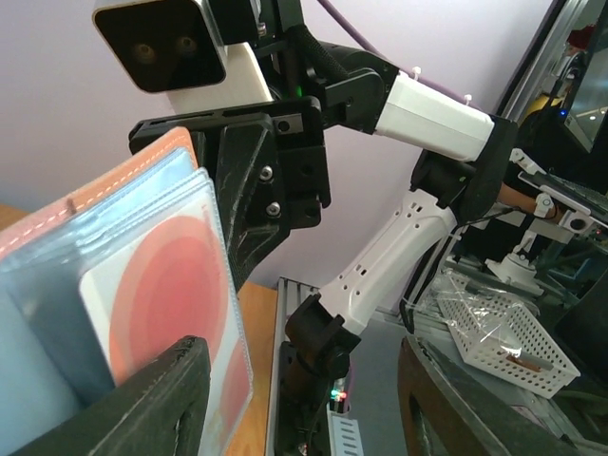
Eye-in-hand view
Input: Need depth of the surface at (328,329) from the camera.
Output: 45cm
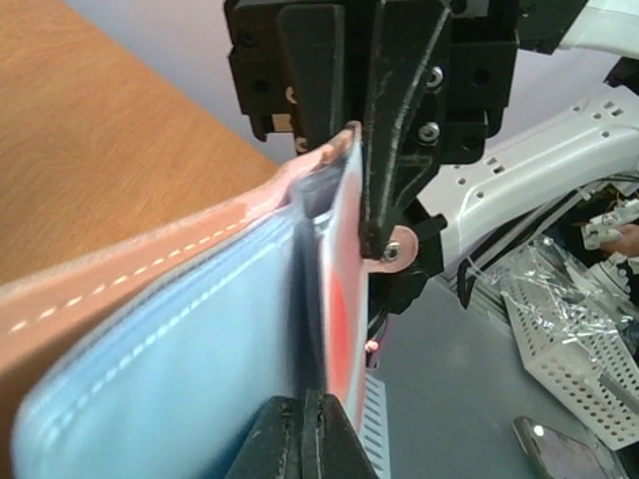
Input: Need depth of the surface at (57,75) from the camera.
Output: 50cm
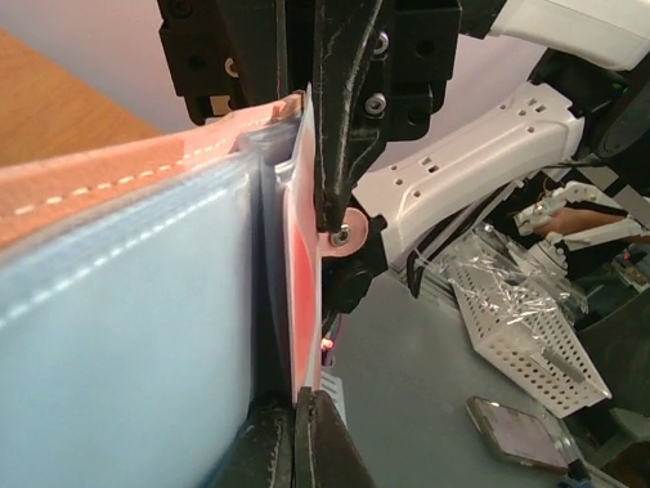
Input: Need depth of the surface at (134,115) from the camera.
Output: 65cm
